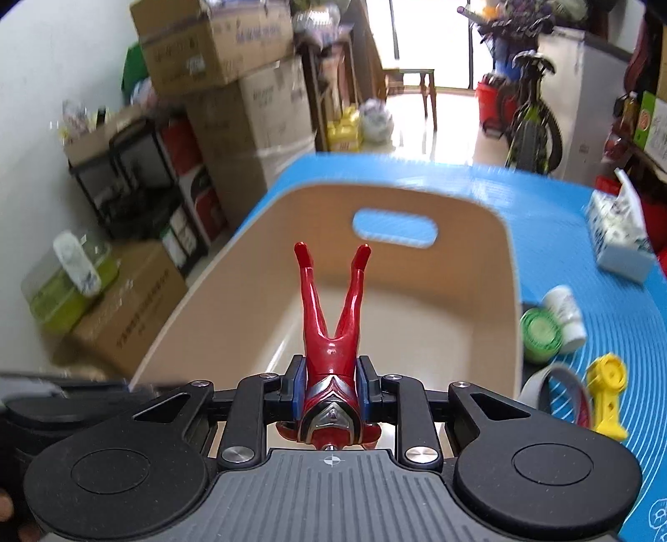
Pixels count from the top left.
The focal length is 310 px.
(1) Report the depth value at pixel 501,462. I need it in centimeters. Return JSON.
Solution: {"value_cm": 5.0}
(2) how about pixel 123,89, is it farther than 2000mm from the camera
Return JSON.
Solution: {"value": false}
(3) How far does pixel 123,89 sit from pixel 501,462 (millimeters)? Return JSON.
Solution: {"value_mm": 1548}
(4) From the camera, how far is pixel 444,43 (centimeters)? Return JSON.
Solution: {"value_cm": 210.2}
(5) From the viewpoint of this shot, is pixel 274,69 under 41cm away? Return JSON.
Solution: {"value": false}
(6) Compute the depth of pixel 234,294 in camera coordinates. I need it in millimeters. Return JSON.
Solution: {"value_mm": 244}
